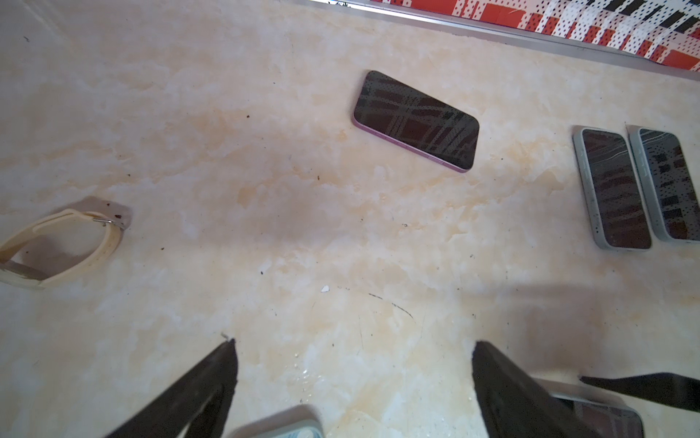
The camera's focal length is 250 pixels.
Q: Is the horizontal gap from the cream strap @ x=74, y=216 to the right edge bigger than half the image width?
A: yes
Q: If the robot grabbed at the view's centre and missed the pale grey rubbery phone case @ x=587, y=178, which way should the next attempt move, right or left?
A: right
